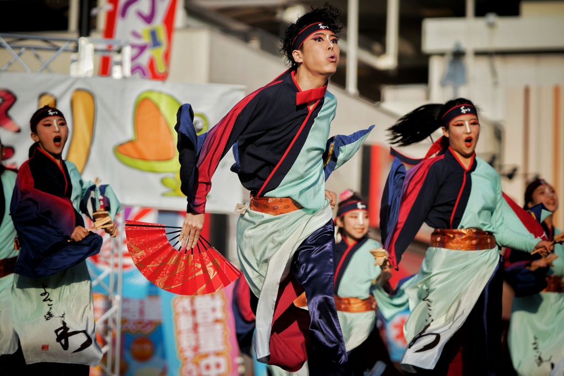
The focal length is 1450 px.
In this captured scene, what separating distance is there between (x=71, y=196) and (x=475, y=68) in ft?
63.4

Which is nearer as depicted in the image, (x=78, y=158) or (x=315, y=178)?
(x=315, y=178)

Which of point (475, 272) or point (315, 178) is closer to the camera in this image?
point (315, 178)

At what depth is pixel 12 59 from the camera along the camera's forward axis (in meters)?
11.9

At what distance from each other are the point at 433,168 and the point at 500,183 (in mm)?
518

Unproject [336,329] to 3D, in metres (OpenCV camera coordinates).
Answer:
(0.27, 0.70, 7.17)

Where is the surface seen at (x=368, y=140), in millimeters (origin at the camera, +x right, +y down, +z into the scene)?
(1265, -687, 21187)

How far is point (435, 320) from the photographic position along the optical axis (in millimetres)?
8922

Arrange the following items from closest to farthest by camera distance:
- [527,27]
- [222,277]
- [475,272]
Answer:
1. [222,277]
2. [475,272]
3. [527,27]

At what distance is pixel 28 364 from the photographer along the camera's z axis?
916cm

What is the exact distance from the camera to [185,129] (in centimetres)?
697

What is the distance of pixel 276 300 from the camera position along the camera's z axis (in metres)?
7.49

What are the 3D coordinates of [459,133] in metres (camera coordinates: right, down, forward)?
(1.11, -0.34, 9.11)

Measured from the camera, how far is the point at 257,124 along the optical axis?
7.33 metres

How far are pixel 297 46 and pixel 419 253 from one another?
10784 millimetres

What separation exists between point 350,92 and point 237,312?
37.0ft

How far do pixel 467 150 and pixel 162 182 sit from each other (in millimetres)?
3440

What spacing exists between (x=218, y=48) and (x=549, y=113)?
9.60 meters

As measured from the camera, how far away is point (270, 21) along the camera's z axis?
30203 mm

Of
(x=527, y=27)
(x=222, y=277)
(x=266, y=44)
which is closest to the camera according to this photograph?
(x=222, y=277)

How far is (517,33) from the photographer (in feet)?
89.5

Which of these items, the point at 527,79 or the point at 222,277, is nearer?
the point at 222,277

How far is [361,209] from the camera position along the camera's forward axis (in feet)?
38.8
